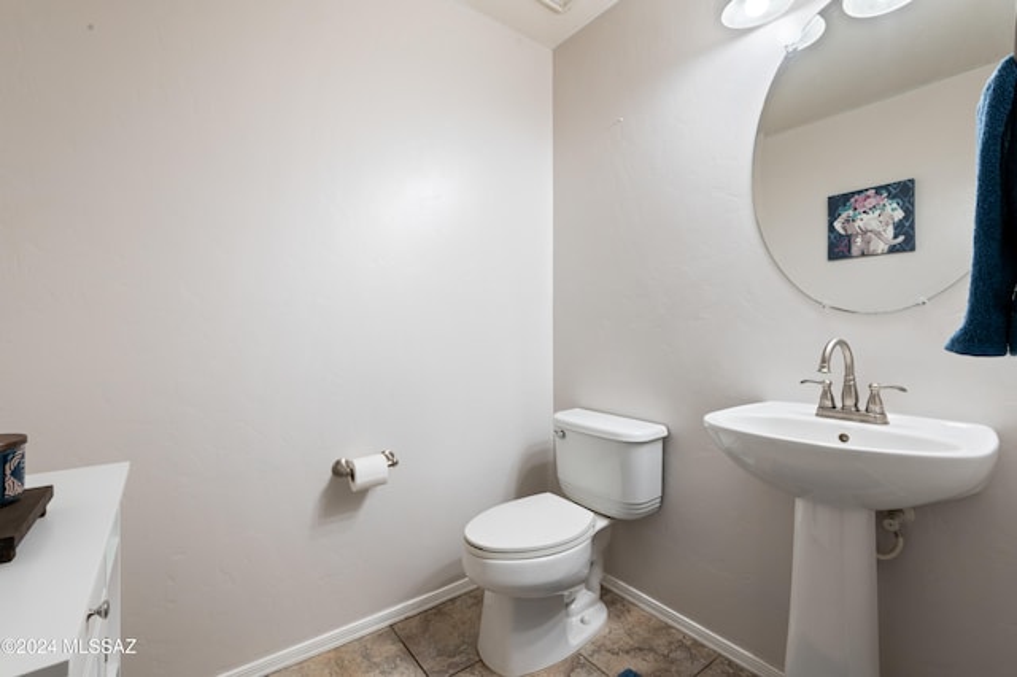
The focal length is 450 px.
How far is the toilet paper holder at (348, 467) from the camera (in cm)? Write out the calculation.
Edges: (331, 471), (398, 458)
Real size ≈ 22.5 cm
Apparent size = √((398 - 331)² + (471 - 458)²) = 68 px
Distance from the camera = focal length · real size / apparent size = 450 · 22.5 / 68 = 148.9 cm
